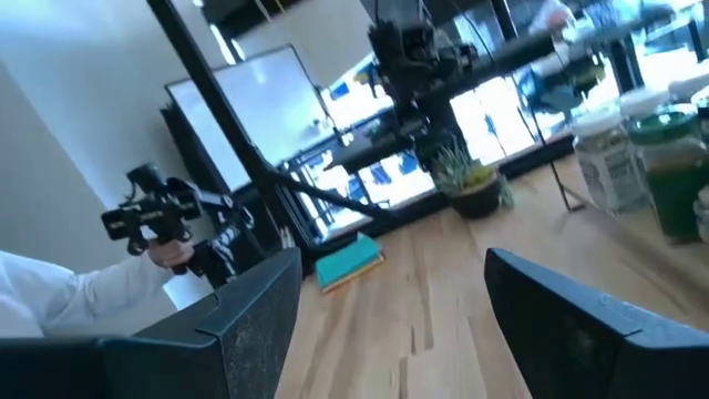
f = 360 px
Q1. To get the tool pointing straight at the white lid near (602, 120), which way do I go and by how much? I need it in cm. Roughly is fine.
A1. right by 23 centimeters, up by 1 centimeter

Q2. Please state the horizontal and vertical adjustment that aligns the gripper's axis with the green lid near (668, 125). I need it in cm. Roughly is fine.
A2. right by 22 centimeters, up by 1 centimeter

Q3. What's the fingertip-to-target distance if the target is the jar near (602, 151)? I need it in cm. Roughly is fine.
A3. ~35 centimeters

Q4. Robot, how far forward along the approach axis is the green lid near (668, 125) from your fingertips? I need it in cm. Roughly is fine.
A4. ~18 centimeters

